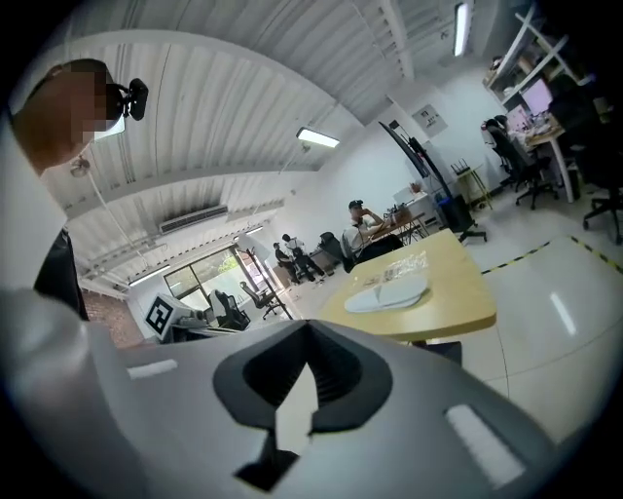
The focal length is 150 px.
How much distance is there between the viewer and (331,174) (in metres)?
3.81

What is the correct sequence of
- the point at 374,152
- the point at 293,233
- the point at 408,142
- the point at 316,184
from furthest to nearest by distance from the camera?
1. the point at 293,233
2. the point at 316,184
3. the point at 374,152
4. the point at 408,142

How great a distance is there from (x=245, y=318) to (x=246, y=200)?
2.95 m

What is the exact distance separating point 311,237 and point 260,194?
2.12m

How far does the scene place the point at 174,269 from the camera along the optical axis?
12.208 ft

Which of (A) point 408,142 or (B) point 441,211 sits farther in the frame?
(B) point 441,211

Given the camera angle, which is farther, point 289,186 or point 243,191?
point 289,186

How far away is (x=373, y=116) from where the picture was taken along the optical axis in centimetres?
257.5

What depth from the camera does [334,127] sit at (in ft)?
8.62

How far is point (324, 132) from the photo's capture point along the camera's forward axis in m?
2.65

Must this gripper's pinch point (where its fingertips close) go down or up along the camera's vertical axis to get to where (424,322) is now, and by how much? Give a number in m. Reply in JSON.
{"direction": "down", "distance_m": 0.120}

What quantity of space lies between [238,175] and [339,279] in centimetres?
307.1

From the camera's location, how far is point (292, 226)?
209.37 inches

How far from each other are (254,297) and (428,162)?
167.57 inches

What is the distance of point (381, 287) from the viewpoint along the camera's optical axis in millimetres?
486

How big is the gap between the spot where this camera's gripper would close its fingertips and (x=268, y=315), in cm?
416.6

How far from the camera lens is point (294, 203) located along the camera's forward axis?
4950mm

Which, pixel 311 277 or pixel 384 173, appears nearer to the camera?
pixel 384 173

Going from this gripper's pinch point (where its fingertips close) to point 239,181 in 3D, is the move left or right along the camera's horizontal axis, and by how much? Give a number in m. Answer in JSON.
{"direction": "left", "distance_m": 1.500}

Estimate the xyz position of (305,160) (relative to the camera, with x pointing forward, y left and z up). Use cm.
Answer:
(351.7, 12.5, 227.2)

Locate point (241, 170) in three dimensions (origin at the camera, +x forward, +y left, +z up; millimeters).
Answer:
(2315, 1218, 1378)

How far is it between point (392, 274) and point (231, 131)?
2463 mm

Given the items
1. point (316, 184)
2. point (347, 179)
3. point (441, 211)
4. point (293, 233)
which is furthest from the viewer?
point (293, 233)

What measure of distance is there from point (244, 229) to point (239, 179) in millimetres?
2653

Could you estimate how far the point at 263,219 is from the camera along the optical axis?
533.2 cm

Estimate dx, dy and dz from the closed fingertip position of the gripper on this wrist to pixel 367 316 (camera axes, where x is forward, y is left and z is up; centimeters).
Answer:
(31.8, -19.0, -16.8)

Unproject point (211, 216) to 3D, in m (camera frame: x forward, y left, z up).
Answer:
(2.699, 2.049, 0.630)
